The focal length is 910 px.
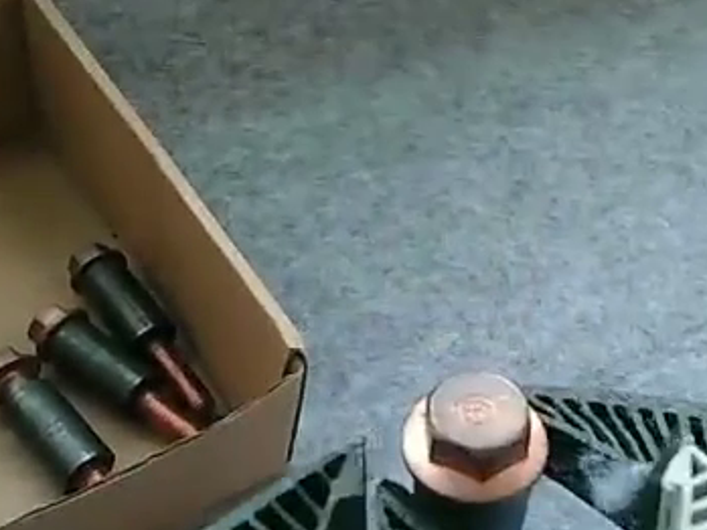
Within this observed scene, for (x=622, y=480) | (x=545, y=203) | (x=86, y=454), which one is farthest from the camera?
(x=545, y=203)

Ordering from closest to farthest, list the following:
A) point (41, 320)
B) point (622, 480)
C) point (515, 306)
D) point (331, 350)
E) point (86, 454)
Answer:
point (622, 480)
point (86, 454)
point (41, 320)
point (331, 350)
point (515, 306)

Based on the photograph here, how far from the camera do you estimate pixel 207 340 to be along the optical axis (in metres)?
0.278

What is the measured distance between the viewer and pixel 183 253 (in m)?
0.269

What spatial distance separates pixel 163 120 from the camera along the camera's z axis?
0.371m

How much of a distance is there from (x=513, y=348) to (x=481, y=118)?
0.127 m

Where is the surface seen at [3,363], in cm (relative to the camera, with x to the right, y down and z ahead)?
(-10.1, 2.9, 27.2)

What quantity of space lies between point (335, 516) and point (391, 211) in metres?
0.253

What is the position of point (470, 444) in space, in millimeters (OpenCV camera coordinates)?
(16, 25, 123)

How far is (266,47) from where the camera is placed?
0.416m

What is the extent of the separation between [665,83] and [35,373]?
12.79 inches

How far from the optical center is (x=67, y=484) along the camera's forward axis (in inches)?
10.25

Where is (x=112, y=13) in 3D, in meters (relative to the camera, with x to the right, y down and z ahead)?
(-0.104, -0.109, 0.416)

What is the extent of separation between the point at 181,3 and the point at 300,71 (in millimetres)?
66

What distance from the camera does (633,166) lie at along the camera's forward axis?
402 millimetres

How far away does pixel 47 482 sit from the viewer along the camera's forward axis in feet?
0.870

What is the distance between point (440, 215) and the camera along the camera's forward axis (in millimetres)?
364

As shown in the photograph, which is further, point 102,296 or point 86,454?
point 102,296

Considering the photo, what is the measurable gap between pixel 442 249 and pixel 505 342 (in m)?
0.047

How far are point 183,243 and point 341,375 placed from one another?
7.4cm

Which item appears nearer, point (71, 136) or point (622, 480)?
point (622, 480)

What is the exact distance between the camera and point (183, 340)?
0.971 feet

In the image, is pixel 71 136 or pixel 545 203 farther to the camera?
pixel 545 203
